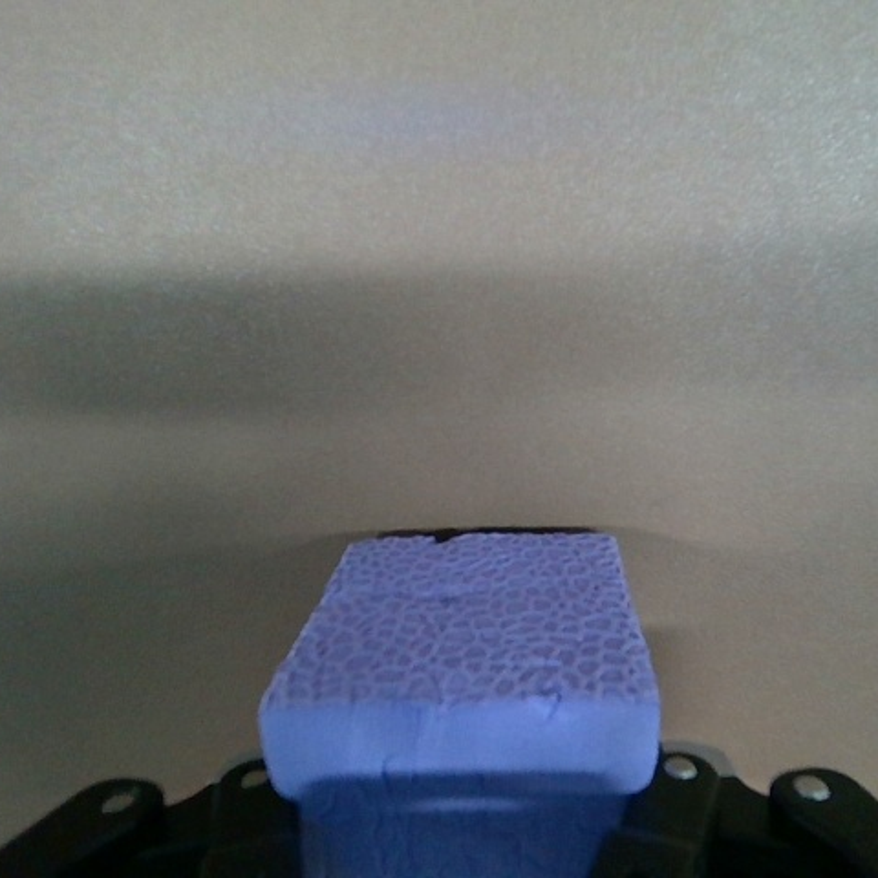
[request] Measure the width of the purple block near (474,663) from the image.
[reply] 5.6 centimetres.
